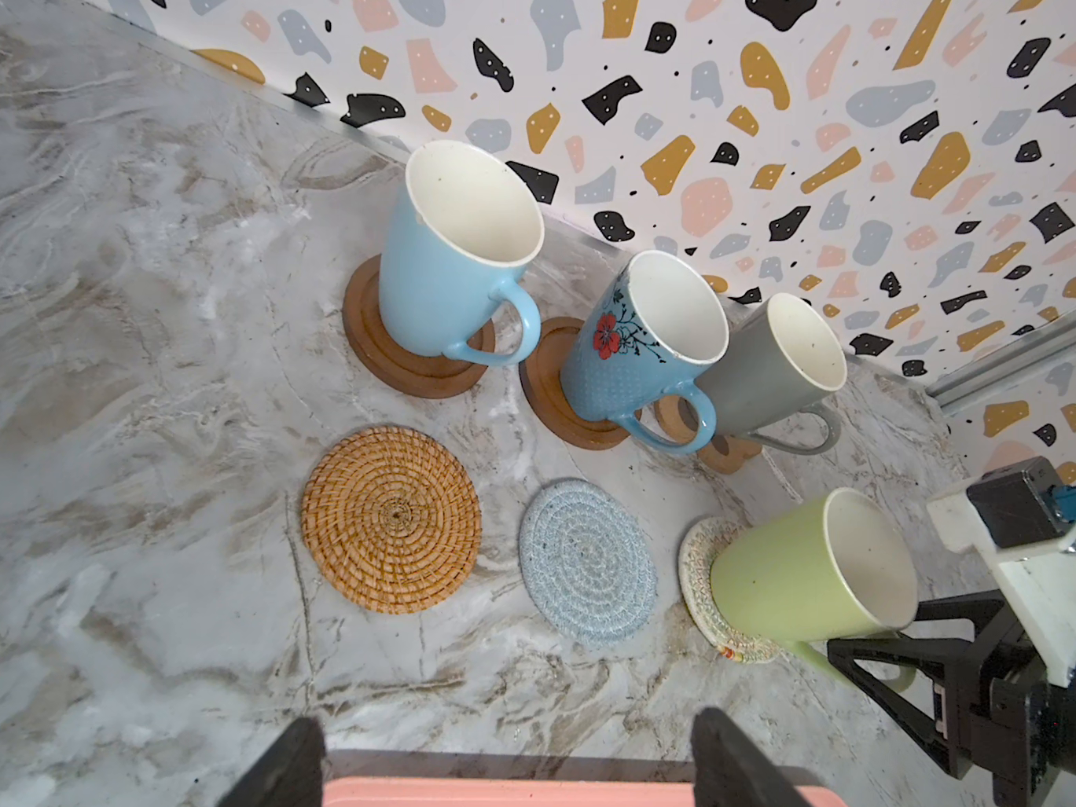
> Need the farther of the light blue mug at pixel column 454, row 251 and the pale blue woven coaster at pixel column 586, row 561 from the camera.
Of the light blue mug at pixel column 454, row 251 and the pale blue woven coaster at pixel column 586, row 561, the more distant from the viewpoint is the pale blue woven coaster.
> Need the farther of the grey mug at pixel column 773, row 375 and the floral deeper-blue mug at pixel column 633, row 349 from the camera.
Of the grey mug at pixel column 773, row 375 and the floral deeper-blue mug at pixel column 633, row 349, the more distant from the viewpoint is the grey mug.
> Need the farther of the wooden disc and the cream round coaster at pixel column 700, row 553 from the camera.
Of the wooden disc and the cream round coaster at pixel column 700, row 553, the more distant from the viewpoint is the cream round coaster.
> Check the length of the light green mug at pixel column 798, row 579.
From one end to the other, the light green mug at pixel column 798, row 579 is roughly 4.4 inches.
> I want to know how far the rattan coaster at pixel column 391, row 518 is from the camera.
The camera is separated from the rattan coaster at pixel column 391, row 518 by 12.2 inches.
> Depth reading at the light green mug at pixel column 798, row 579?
The camera is separated from the light green mug at pixel column 798, row 579 by 12.8 inches.
